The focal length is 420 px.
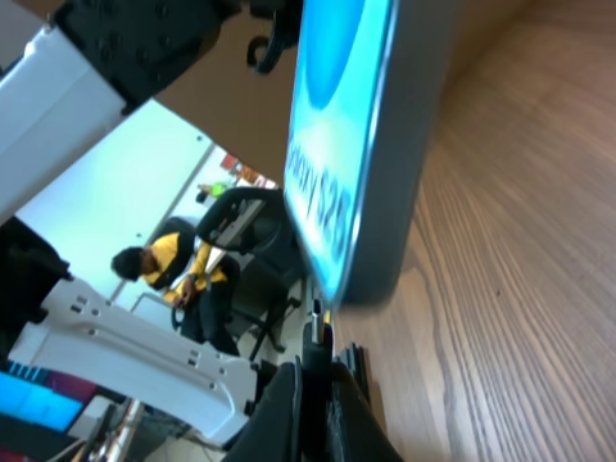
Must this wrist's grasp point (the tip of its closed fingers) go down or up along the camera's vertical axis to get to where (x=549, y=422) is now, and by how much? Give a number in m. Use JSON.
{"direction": "down", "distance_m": 0.113}

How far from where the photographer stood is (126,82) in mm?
230

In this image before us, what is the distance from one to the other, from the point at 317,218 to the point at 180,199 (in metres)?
2.55

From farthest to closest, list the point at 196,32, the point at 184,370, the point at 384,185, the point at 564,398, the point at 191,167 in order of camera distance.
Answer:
the point at 191,167
the point at 184,370
the point at 564,398
the point at 196,32
the point at 384,185

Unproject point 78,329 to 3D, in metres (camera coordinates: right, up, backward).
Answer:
(-0.182, -0.078, -0.332)

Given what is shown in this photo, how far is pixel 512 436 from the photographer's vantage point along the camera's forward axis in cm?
33.2

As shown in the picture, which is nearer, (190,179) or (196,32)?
(196,32)

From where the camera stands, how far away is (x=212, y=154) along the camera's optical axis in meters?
2.33

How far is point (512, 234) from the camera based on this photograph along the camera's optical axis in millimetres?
444

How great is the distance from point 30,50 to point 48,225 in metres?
2.74

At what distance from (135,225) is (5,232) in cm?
239.7

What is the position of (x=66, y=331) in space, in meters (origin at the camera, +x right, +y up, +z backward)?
(-0.189, -0.079, -0.326)

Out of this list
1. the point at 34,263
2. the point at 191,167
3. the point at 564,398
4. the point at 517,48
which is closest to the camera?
the point at 564,398

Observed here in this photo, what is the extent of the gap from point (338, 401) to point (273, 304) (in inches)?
108.63

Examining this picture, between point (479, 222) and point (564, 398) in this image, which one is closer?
point (564, 398)

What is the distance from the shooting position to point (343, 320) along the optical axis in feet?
2.12

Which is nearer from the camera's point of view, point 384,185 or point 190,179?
point 384,185

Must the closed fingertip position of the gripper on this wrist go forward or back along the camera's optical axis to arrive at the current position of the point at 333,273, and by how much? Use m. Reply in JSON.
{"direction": "back", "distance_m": 0.041}

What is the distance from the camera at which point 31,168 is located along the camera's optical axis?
0.831 ft

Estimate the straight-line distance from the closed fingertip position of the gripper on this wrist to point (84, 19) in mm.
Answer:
216

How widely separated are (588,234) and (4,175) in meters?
0.45

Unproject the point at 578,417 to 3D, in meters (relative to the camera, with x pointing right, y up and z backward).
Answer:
(0.198, -0.137, -0.298)

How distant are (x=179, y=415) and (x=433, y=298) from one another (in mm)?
305

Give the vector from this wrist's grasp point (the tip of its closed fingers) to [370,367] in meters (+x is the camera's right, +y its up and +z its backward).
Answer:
(0.079, -0.141, -0.437)

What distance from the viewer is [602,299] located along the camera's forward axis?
0.33 metres

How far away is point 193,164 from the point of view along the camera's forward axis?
2.38 meters

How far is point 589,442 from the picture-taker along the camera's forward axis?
28.5 cm
